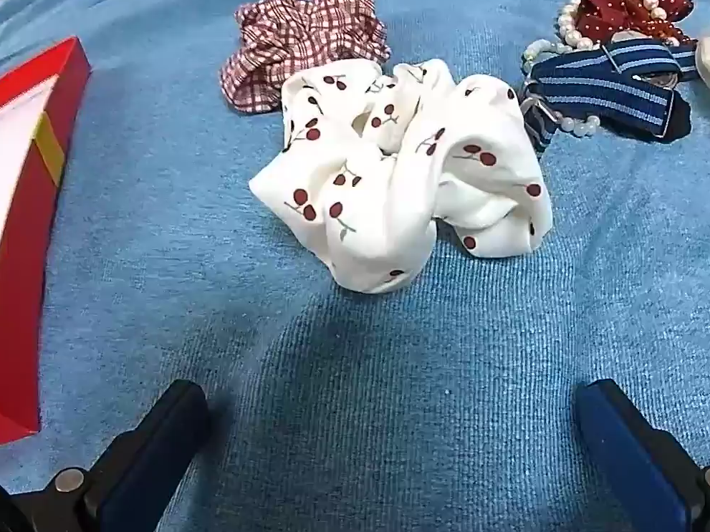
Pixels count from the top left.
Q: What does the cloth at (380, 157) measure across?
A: I'd say 76 mm.
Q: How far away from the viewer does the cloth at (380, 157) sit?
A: That's 124 mm.
